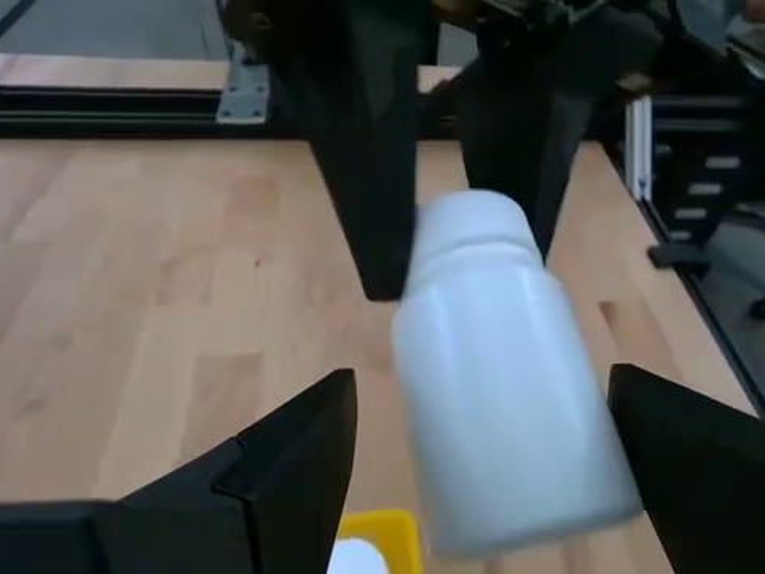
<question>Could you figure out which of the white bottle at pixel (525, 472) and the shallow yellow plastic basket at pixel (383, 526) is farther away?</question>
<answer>the shallow yellow plastic basket</answer>
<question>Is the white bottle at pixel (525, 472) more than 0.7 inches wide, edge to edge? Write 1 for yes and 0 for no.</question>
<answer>1</answer>
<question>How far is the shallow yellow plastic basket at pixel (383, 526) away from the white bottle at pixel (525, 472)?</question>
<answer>20.9 centimetres</answer>
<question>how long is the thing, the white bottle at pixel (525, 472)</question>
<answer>6.8 centimetres</answer>
